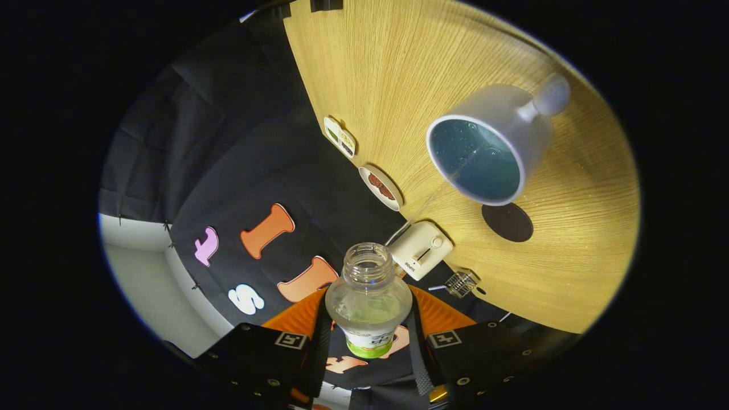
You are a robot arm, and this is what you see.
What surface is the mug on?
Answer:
A light wood-grain surface.
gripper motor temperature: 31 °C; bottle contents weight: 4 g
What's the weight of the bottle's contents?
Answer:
4 g
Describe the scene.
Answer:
A fisheye view shows a gripper holding a small clear bottle with a green base. Behind it is a light wood-grain surface with a mug, a dark round disc, a small toaster-like object and a few other small items. To the left, colorful letter shapes lie against black fabric.
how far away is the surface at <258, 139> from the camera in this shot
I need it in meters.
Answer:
0.887 meters
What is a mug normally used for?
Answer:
It is used for holding drinks.
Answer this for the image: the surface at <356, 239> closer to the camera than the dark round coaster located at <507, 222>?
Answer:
no
